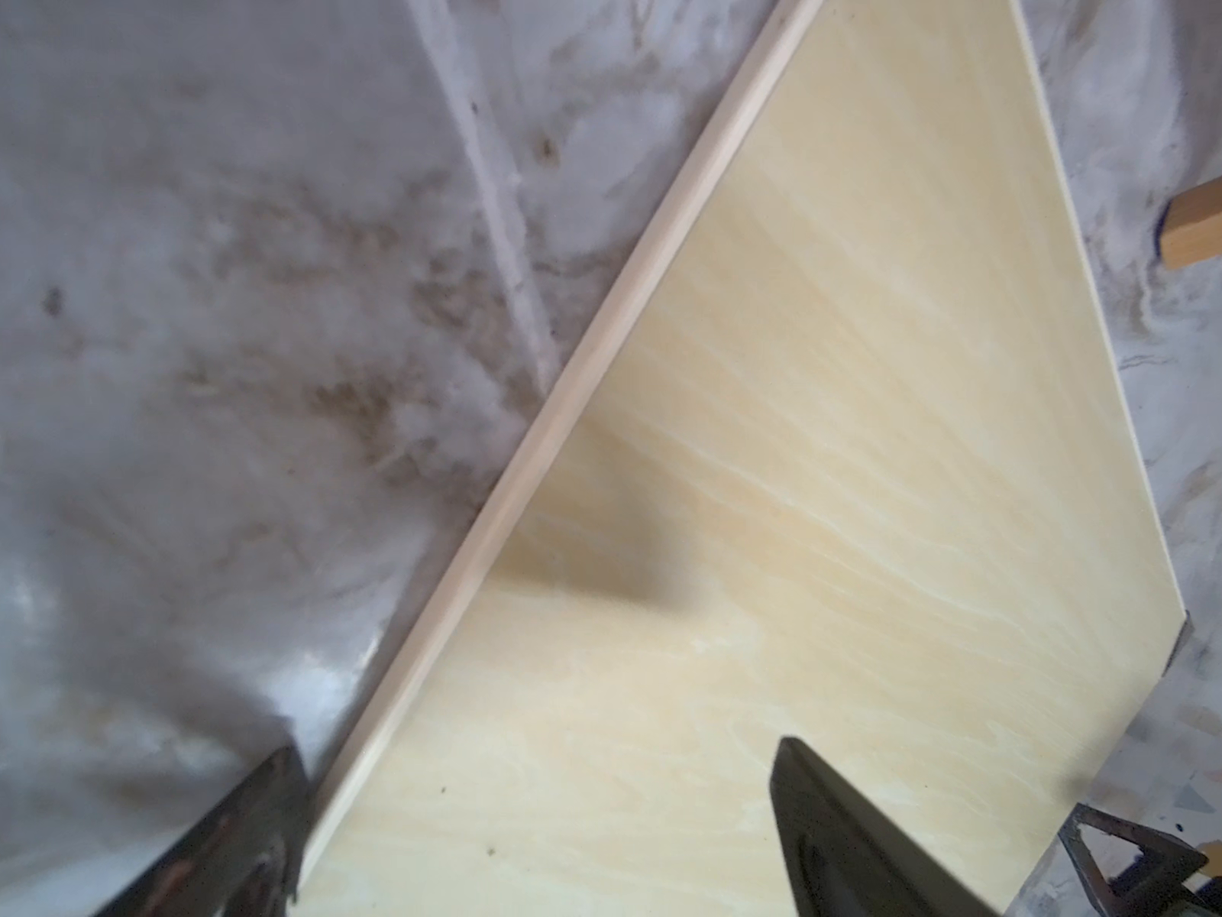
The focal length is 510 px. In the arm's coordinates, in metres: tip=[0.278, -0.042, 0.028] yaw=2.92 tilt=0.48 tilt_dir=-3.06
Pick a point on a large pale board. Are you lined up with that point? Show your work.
Large pale board: at (836, 539)
Spot straight below the gripper: (507, 699)
Offset right in the picture ≈ 0.095 m
Offset up in the picture ≈ 0.016 m
Picture right, in the arm's axes = (cos(yaw), sin(yaw)) = (cos(2.92), sin(2.92)) = (-0.976, 0.220)
Picture up, in the arm's axes = (-sin(yaw), cos(yaw)) = (-0.220, -0.976)
Move = offset right × picture right + offset up × picture up = 0.095 × (-0.976, 0.220) + 0.016 × (-0.220, -0.976) = (-0.096, 0.005) m
Goal = tip + move = (0.278, -0.042) + (-0.096, 0.005) = (0.182, -0.037) m
Length of the move = √((-0.096)² + 0.005²) = 0.096 m
Lined up (within 0.02 m)? 0.096 ≥ 0.02, so no
